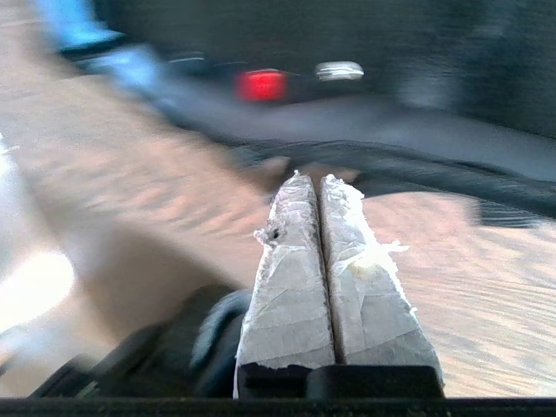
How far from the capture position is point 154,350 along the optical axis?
16.80 inches

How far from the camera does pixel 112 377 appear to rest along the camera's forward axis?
40.9cm

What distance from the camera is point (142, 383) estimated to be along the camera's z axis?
0.395 m

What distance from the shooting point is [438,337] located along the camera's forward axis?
40.2 cm

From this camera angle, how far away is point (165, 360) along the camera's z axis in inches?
16.12

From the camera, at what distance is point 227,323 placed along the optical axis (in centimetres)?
45.9

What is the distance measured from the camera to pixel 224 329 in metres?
0.451

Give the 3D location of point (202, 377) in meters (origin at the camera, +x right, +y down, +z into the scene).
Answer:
(-0.081, 0.182, 0.397)

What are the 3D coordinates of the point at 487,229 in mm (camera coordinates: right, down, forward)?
(178, 18, 311)

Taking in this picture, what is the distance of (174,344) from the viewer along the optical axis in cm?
41.6

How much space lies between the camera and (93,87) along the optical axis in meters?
0.403

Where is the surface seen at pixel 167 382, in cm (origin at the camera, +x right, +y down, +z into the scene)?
(-11.8, 18.5, 39.3)
